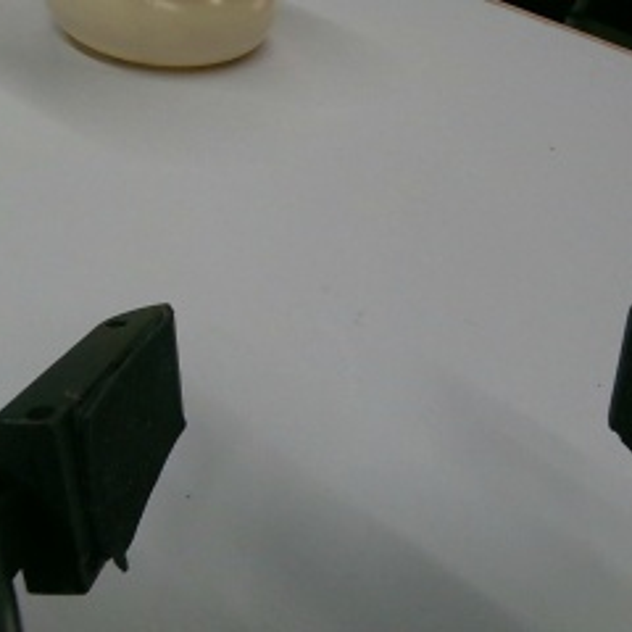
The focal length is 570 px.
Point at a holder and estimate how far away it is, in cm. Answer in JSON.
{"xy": [159, 30], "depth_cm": 23.2}
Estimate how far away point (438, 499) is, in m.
0.135
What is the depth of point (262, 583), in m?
0.116
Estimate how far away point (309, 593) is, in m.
0.116
